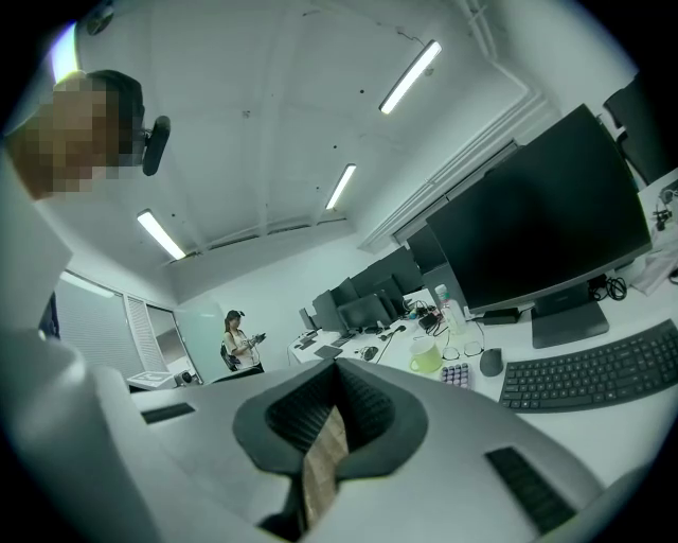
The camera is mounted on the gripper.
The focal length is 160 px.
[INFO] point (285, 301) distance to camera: 10.9 ft
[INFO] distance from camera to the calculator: 1.1 ft
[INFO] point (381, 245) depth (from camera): 14.5 ft
